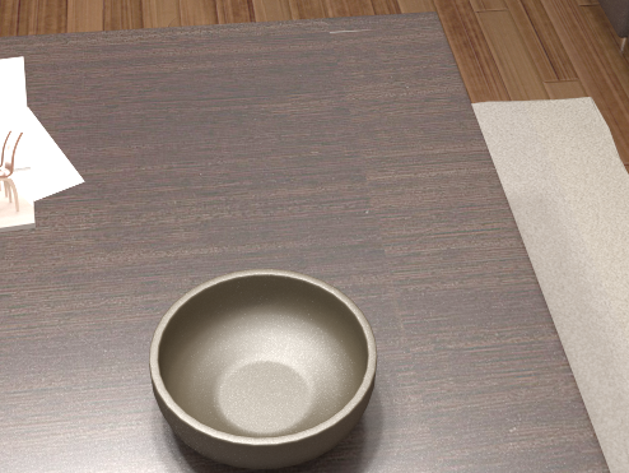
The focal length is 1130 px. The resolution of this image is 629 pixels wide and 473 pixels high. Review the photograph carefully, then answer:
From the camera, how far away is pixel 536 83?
2.47 meters

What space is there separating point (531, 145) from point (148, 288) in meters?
1.24

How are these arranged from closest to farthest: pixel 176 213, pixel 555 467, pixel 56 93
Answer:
pixel 555 467, pixel 176 213, pixel 56 93

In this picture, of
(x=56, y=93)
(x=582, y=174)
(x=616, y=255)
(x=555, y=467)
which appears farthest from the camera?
(x=582, y=174)

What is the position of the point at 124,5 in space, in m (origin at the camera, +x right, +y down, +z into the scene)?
(-0.44, -0.54, 2.65)

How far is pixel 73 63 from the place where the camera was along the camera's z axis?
1546 mm

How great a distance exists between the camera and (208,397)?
1130mm

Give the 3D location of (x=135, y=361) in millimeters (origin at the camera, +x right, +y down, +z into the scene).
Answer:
(-186, 130, 1177)

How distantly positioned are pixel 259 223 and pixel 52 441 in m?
0.36

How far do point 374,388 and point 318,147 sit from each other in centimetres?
39

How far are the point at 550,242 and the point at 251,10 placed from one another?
0.97 m

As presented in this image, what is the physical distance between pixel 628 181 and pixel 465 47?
54cm

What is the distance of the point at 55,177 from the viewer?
1379 millimetres

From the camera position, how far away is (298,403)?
113 cm

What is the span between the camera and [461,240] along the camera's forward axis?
131 cm

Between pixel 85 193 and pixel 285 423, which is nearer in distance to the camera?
pixel 285 423

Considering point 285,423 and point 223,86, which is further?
point 223,86

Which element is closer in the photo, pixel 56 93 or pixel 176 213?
pixel 176 213

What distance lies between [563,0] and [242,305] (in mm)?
1782

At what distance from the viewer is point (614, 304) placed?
6.56 feet

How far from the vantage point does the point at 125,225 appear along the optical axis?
4.34 ft

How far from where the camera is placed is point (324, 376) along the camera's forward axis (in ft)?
3.76

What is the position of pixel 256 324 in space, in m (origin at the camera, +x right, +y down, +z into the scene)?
(-0.06, 0.09, 1.18)
